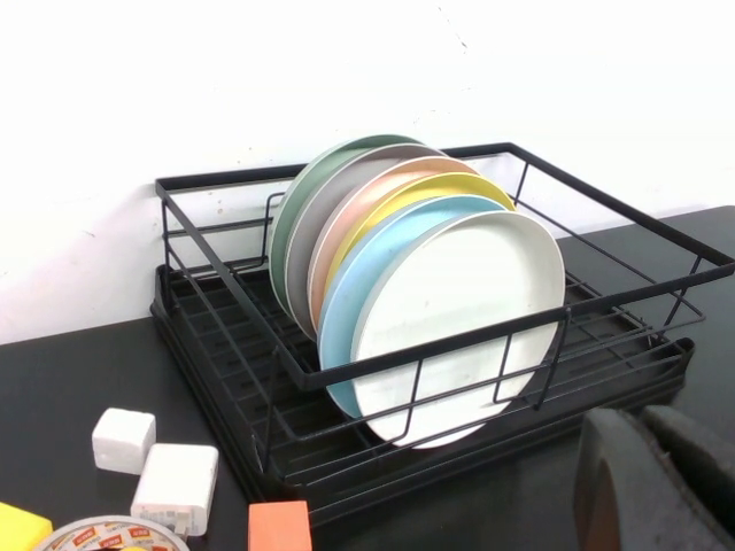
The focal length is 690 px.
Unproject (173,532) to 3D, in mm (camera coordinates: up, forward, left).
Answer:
(-159, 450, 122)

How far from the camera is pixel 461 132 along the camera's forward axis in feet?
2.52

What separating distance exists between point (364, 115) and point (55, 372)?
0.37 m

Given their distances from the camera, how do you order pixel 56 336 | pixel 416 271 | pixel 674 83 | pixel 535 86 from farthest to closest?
pixel 674 83 > pixel 535 86 > pixel 56 336 > pixel 416 271

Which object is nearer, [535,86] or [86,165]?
[86,165]

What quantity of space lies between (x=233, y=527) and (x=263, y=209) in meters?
0.34

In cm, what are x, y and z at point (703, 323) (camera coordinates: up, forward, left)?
(-4.1, 75.9, -36.9)

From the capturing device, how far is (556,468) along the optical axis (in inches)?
21.28

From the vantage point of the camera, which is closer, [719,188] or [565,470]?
[565,470]

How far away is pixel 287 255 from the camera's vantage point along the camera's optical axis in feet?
1.78

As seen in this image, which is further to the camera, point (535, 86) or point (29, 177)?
point (535, 86)

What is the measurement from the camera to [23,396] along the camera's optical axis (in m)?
0.55

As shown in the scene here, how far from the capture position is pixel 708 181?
1.05 meters

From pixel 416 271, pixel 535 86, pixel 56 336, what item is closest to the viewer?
pixel 416 271

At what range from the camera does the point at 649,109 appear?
90.4cm

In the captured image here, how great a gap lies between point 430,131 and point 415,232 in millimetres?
299

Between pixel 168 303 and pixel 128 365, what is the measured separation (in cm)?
7.5

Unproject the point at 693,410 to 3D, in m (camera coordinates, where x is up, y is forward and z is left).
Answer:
(-0.112, 0.624, -0.294)

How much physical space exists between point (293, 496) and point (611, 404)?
11.77 inches

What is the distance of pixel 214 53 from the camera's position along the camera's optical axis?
1.954ft

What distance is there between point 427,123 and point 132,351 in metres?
0.38

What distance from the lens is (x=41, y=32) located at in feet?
1.73

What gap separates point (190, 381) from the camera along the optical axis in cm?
58.0
